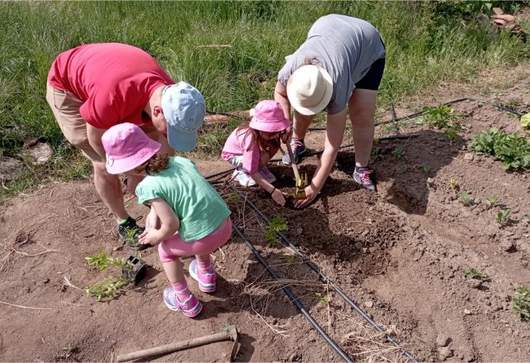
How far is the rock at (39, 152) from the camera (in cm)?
409.0
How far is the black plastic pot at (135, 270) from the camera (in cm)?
288.7
